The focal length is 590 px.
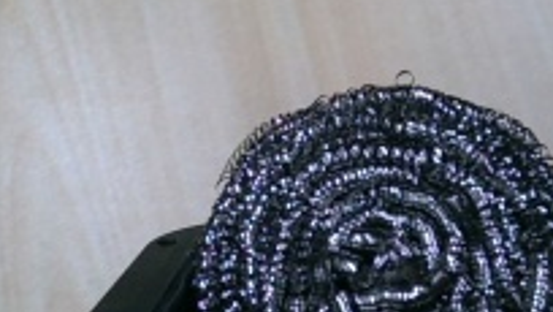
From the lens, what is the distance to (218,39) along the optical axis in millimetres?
166

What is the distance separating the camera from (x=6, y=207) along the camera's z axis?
16.0cm

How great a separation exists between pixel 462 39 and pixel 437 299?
0.349 ft

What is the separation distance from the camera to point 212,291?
75mm

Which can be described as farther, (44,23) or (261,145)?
(44,23)

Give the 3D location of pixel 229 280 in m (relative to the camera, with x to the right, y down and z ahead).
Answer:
(-0.006, 0.016, 0.074)

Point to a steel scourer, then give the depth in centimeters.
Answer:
(405, 305), 6.7 centimeters

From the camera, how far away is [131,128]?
0.532 feet

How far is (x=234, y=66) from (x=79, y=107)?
1.69 inches

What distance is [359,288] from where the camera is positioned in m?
0.07

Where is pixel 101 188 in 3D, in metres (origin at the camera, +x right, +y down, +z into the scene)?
(-0.045, 0.009, 0.159)

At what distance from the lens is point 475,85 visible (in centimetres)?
15.3

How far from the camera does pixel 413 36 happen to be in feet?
0.52

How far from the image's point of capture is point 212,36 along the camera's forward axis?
0.17 meters

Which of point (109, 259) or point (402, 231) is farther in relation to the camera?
point (109, 259)

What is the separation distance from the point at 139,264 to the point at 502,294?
5.1 centimetres

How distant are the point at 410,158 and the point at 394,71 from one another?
0.09m
